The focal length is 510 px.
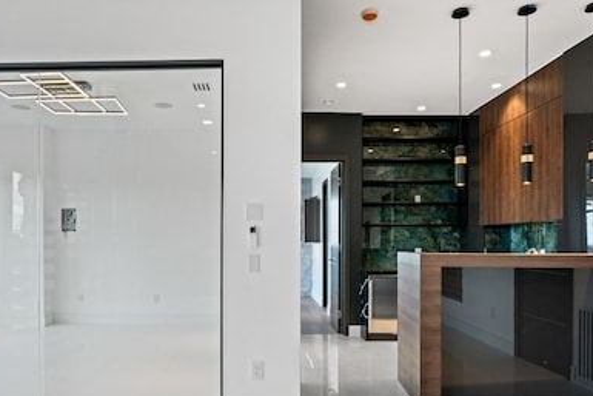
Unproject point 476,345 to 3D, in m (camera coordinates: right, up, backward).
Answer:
(1.36, -1.13, -3.95)

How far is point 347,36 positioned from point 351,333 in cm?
380

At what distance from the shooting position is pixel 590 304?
13.1ft

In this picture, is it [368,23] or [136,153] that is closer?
[136,153]

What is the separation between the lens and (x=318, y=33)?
14.7 ft

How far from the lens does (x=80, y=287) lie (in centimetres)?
353

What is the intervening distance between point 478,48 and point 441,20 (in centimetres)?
79

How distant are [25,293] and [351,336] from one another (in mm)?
4275

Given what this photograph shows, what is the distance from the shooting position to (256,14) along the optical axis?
355 centimetres

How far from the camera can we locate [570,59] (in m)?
4.97

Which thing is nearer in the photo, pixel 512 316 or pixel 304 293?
pixel 512 316

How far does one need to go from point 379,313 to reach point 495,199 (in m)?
1.93

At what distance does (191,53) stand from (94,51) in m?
0.67

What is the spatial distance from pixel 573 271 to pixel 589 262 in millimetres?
377

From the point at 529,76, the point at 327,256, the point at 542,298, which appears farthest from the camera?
the point at 327,256

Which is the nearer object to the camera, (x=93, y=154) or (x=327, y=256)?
(x=93, y=154)

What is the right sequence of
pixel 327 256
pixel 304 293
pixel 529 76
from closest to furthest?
pixel 529 76
pixel 327 256
pixel 304 293

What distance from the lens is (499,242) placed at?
6.77 meters

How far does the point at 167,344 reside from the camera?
3618 millimetres

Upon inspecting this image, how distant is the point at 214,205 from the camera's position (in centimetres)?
362

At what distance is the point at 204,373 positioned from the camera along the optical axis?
3.55 meters

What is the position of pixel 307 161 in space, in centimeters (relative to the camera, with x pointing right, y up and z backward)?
(12, 46, -673)

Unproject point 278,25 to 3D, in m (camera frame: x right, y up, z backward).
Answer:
(-0.14, 1.15, -3.55)
